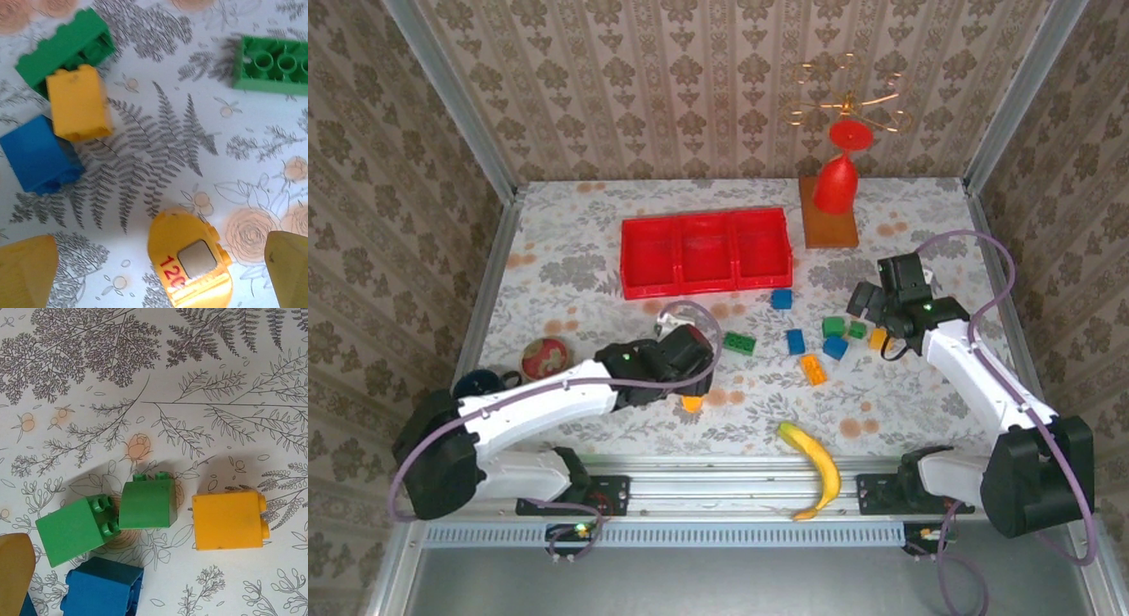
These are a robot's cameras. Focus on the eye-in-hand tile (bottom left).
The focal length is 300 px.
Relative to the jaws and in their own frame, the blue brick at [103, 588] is 4.5 cm left, 8.7 cm down and 5.1 cm forward.
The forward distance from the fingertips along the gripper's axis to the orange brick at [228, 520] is 6.4 cm.
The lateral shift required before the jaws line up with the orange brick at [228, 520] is 2.9 cm right.
